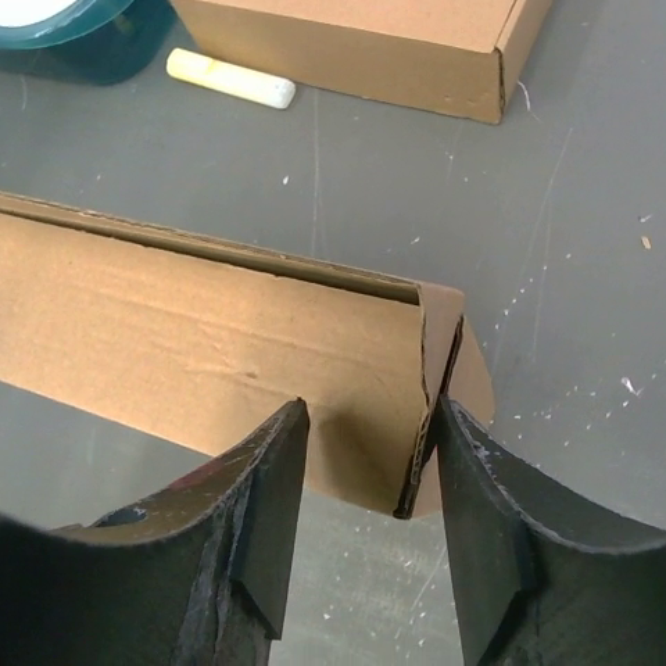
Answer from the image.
**Question:** Looking at this photo directly, which side of the picture is the box seen at (181, 336) on, right or left?
**Answer:** left

**Question:** Turned upside down by a half turn, would the image show the box seen at (181, 336) in its left half?
**Answer:** no

